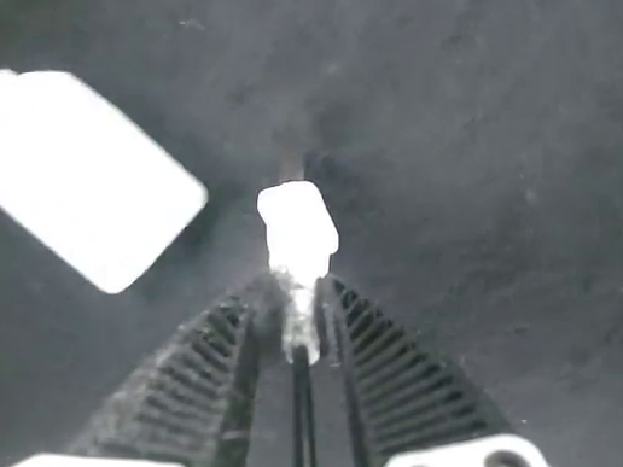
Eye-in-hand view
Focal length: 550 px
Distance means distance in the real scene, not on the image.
What's the spatial distance between the point at <442, 455> and the point at <40, 260>? Roughly is fine. Use a full sentence.
The segment joining the point at <442, 455> and the point at <40, 260> has a length of 12 centimetres.
What is the depth value of the point at <558, 79>? Roughly is fine. Use a full sentence.
Seen from the camera, the point at <558, 79> lies at a depth of 13 centimetres.
How much farther off is the point at <377, 187> than the point at <504, 461>? Roughly is fine. Use a full sentence.
Relative to the point at <504, 461>, the point at <377, 187> is further back by 6 centimetres.
For this image, is the point at <458, 10> less than 8 centimetres away from the camera?
No
